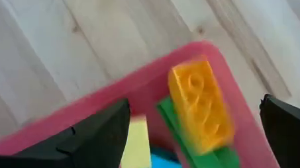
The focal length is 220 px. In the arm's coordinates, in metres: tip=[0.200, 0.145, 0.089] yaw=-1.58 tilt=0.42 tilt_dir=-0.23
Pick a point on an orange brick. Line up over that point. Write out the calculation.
Orange brick: at (200, 106)
Spot straight below the gripper: (187, 100)
Gap right in the picture ≈ 0.011 m
Gap up in the picture ≈ -0.005 m
Picture right, in the arm's axes = (cos(yaw), sin(yaw)) = (cos(-1.58), sin(-1.58)) = (-0.009, -1.000)
Picture up, in the arm's axes = (-sin(yaw), cos(yaw)) = (1.000, -0.009)
Move = gap right · picture right + gap up · picture up = 0.011 · (-0.009, -1.000) + (-0.005) · (1.000, -0.009) = (-0.005, -0.011) m
Target = tip + move = (0.200, 0.145) + (-0.005, -0.011) = (0.195, 0.134) m
Length of the move = √((-0.005)² + (-0.011)²) = 0.012 m
Lined up to begin with (within 0.02 m)? 0.012 < 0.02, so yes
